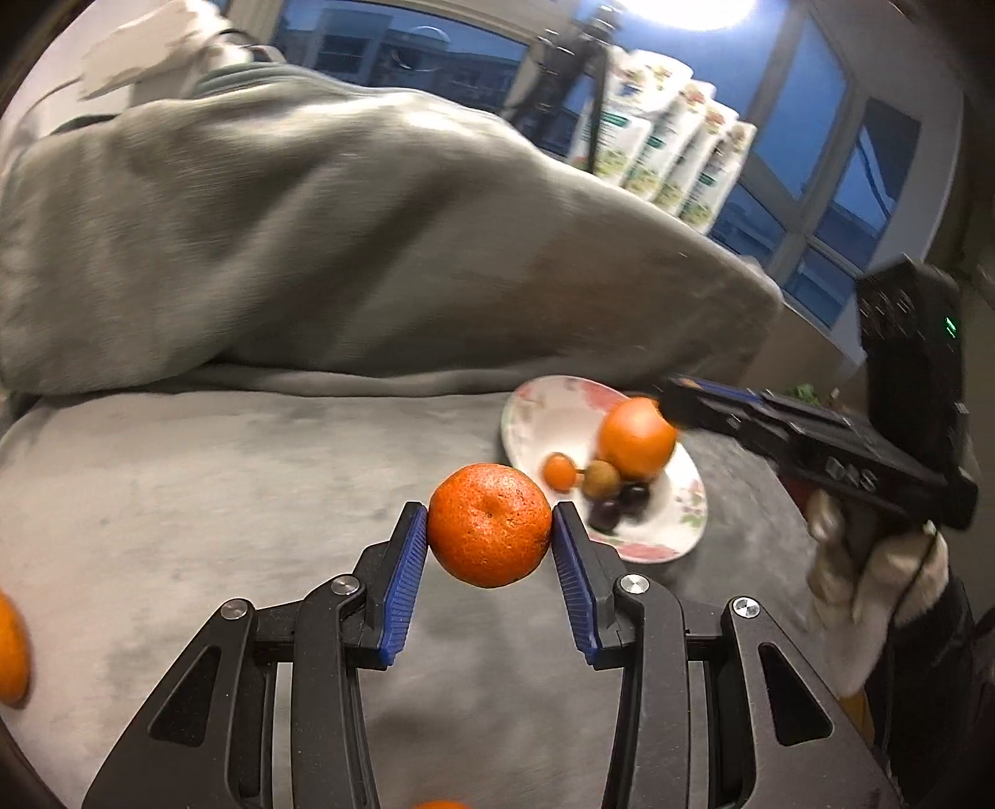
(1) The big orange near x=489, y=515 less wide than 7 cm?
(a) No
(b) Yes
Solution: b
(2) The grey blanket near x=291, y=228 and the big orange near x=489, y=515: which of them is farther from the lens?
(a) the grey blanket
(b) the big orange
Solution: a
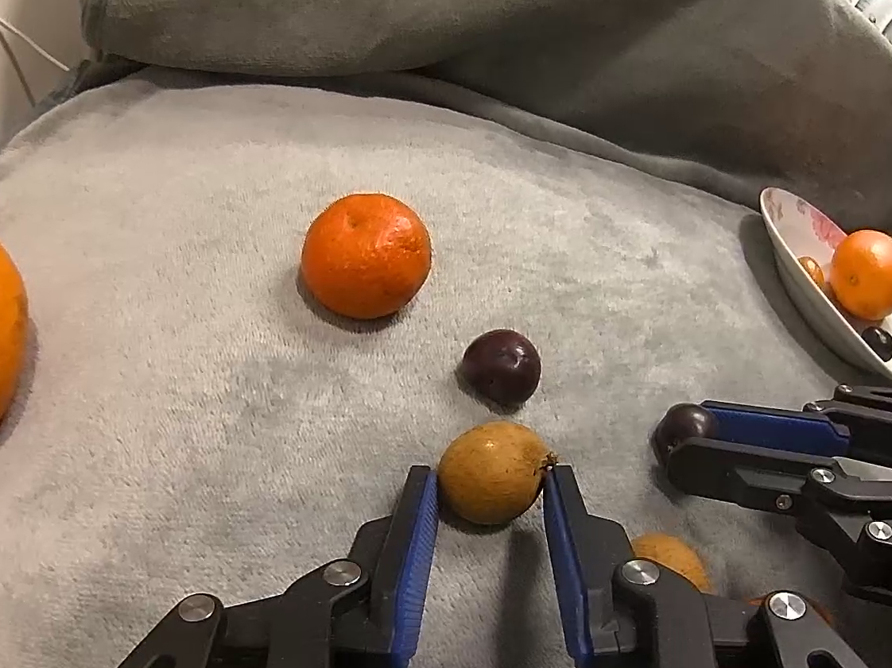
(3) The small orange near x=366, y=251 less wide than 2.3 cm?
(a) No
(b) Yes
Solution: a
(4) The brown round fruit near x=494, y=466 and the white floral plate: which of them is farther from the lens?
(a) the white floral plate
(b) the brown round fruit
Solution: a
